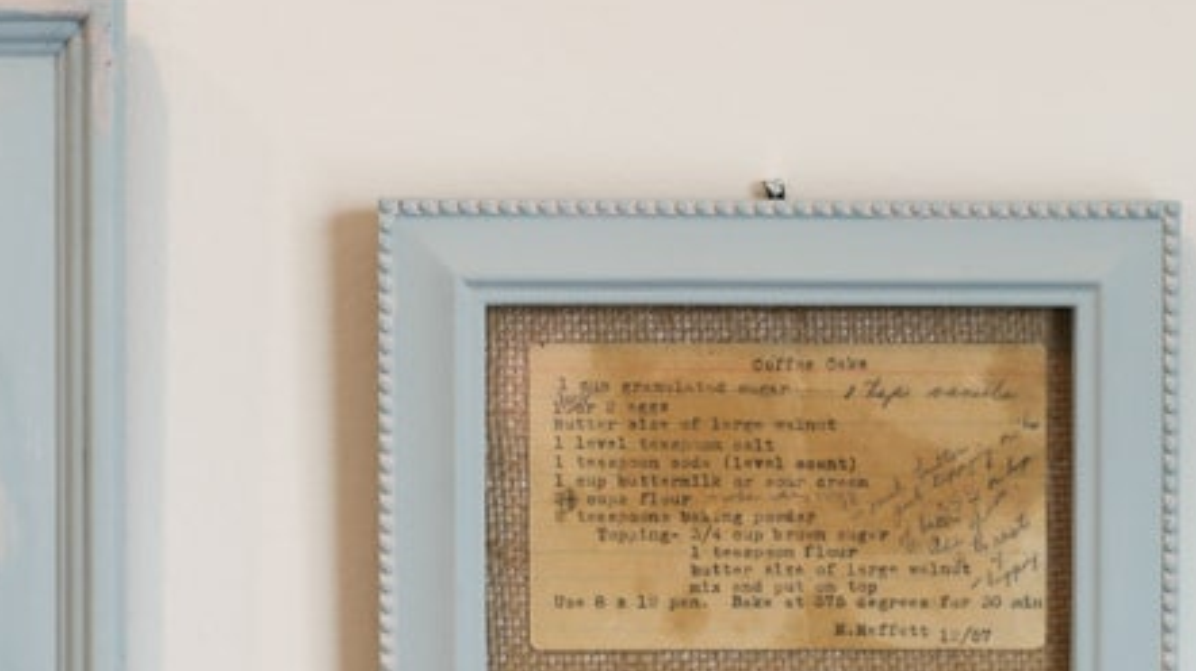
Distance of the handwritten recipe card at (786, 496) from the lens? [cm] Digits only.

94.6

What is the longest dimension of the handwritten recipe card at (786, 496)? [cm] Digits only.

12.5

